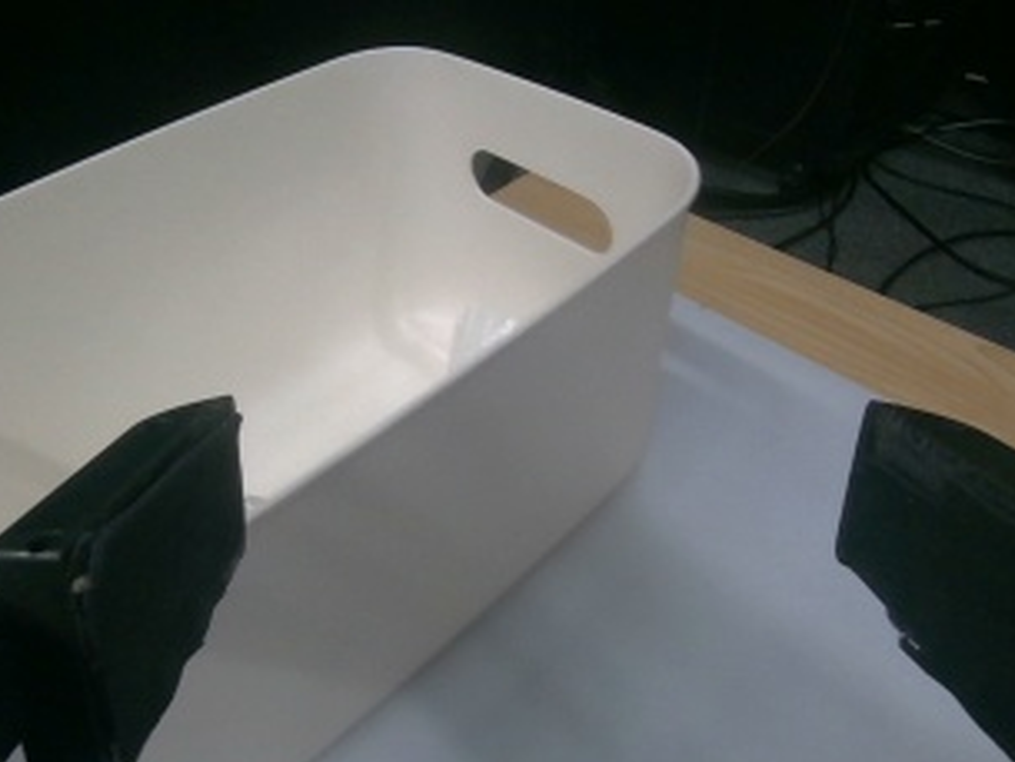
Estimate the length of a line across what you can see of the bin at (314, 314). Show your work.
Real size ≈ 22.8 cm
Edges: (147, 136), (389, 692)
Size in the image = √((389 - 147)² + (692 - 136)²) = 606 px
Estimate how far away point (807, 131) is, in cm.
140.5
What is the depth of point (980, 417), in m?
0.360
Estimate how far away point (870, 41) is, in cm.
126.6
